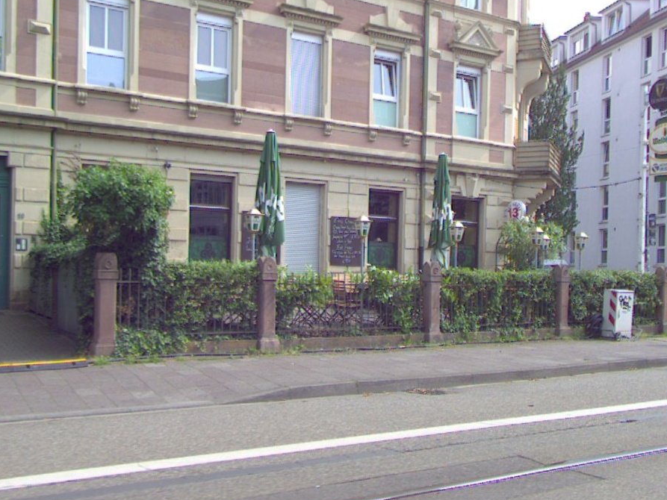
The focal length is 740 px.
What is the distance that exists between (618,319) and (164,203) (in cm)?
1014

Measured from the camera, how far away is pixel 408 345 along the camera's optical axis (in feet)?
41.6

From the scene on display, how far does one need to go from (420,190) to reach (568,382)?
1157 cm

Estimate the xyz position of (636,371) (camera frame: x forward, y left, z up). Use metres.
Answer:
(11.29, -4.55, -1.77)

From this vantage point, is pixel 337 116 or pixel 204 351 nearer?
pixel 204 351

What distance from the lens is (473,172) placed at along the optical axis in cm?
2204

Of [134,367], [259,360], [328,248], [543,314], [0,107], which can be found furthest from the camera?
[328,248]

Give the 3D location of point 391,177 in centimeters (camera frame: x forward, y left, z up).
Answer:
(2068, -159, 194)

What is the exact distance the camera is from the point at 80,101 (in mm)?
16023

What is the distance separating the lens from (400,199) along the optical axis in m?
20.9

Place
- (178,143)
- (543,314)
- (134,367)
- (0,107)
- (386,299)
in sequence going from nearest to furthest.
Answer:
(134,367) → (386,299) → (0,107) → (543,314) → (178,143)

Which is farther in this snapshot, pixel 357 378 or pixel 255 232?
pixel 255 232

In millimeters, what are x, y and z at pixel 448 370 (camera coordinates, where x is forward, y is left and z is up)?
(10442, -1615, -1646)

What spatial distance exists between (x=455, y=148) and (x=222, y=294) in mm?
11723

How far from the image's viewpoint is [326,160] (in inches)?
767

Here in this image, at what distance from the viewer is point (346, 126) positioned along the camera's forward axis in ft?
65.1

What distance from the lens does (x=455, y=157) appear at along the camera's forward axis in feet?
71.3

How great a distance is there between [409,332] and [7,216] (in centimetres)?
862

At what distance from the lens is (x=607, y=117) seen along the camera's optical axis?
1874 inches

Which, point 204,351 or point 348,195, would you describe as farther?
point 348,195

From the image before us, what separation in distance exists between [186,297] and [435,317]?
16.3 ft

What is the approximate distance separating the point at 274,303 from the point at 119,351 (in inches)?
109

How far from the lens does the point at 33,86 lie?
15.4 meters
